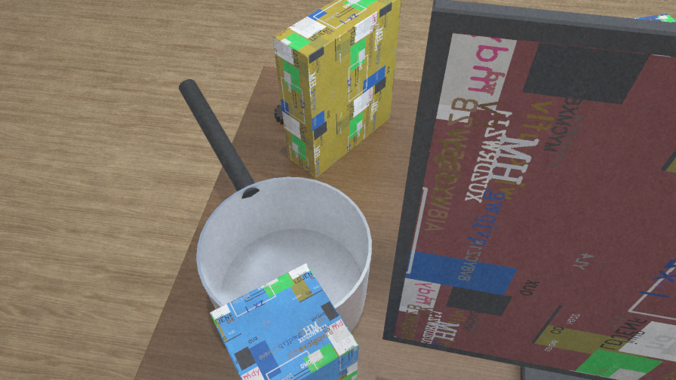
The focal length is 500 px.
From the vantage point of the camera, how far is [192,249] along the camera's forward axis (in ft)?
1.963

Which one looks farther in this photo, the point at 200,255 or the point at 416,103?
the point at 416,103

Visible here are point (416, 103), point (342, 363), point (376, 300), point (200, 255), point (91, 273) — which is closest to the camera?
point (342, 363)

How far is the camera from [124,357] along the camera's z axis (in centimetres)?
139.9

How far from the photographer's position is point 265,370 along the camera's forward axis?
12.30 inches

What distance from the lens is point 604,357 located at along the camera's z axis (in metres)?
0.368

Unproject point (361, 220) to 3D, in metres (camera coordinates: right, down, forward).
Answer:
(0.024, 0.031, 0.514)

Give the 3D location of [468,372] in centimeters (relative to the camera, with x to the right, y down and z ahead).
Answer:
(13.1, 18.4, 50.4)

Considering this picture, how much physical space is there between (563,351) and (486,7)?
0.290m

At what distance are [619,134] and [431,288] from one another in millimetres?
168

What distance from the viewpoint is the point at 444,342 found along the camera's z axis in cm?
40.4

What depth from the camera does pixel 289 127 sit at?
63.3 centimetres

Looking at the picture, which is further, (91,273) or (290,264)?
(91,273)

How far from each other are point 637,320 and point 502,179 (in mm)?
160

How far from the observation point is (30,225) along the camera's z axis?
1683 mm

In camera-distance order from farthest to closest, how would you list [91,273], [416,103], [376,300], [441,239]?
[91,273] > [416,103] > [376,300] > [441,239]

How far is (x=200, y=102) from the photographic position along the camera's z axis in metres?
0.585

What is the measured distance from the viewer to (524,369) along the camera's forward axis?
49.6 centimetres

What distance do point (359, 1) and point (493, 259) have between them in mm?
385

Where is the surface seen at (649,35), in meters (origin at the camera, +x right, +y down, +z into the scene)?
(0.109, -0.054, 0.176)

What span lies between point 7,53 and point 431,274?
2.593m

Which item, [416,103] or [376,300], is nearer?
[376,300]

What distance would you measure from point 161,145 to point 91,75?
58.4 centimetres
